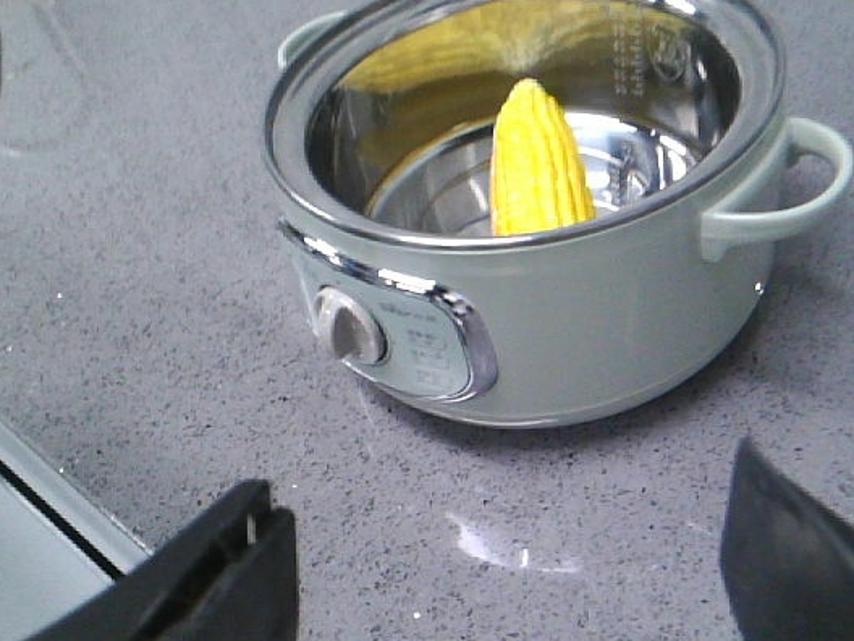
Which is closer to the end-of-arm tool, the corn at pixel (537, 178) or the pot side handle at pixel (728, 227)?

the pot side handle

